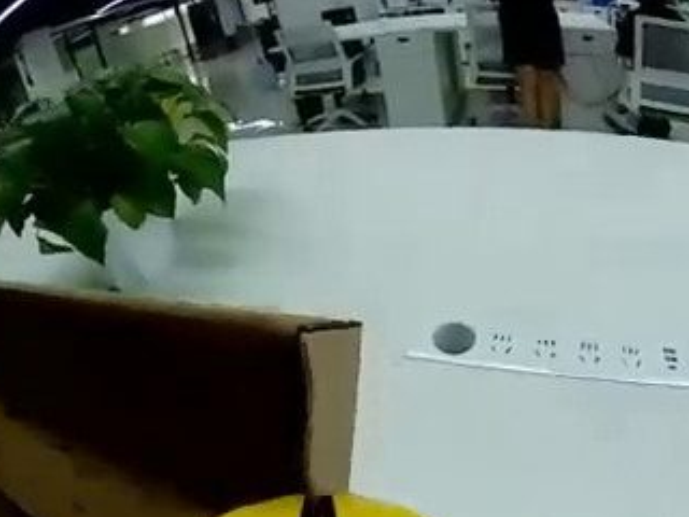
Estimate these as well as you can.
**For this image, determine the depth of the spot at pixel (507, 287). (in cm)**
45.2 centimeters, roughly.

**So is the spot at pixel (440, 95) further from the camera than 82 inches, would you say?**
yes

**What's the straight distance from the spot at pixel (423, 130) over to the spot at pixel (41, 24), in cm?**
631.3 centimeters or so.

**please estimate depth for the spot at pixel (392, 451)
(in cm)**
The camera is 32.1 centimeters from the spot at pixel (392, 451).

